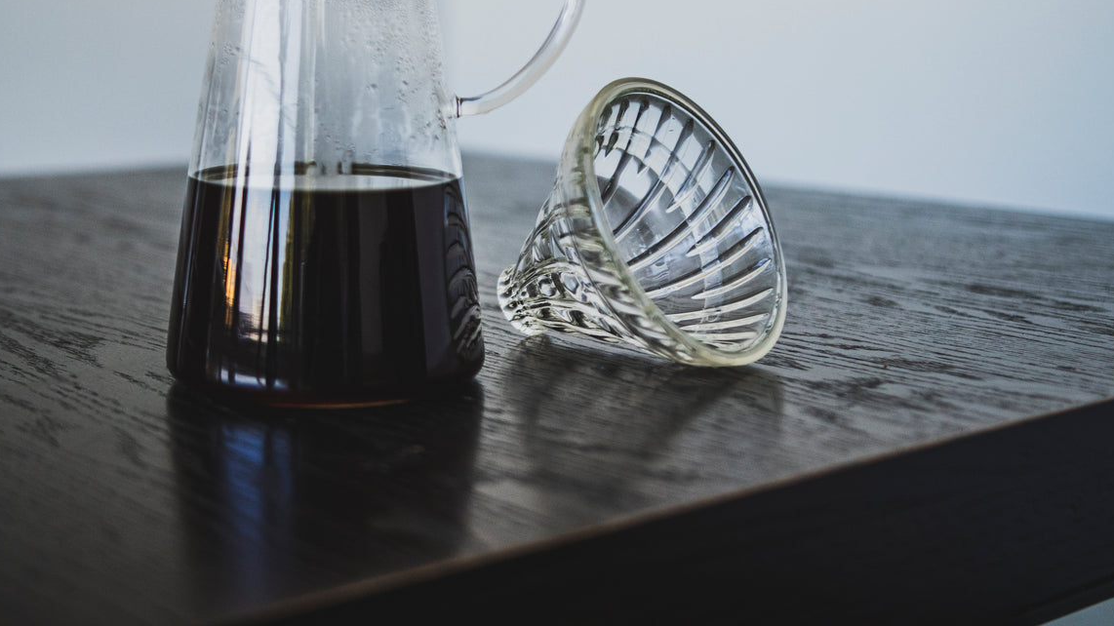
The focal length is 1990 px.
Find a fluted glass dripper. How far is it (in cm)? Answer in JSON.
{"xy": [652, 236], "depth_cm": 71.1}
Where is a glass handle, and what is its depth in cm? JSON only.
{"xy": [567, 8], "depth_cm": 65.1}
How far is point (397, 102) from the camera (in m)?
0.62
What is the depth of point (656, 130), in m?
0.71
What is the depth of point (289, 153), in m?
0.61
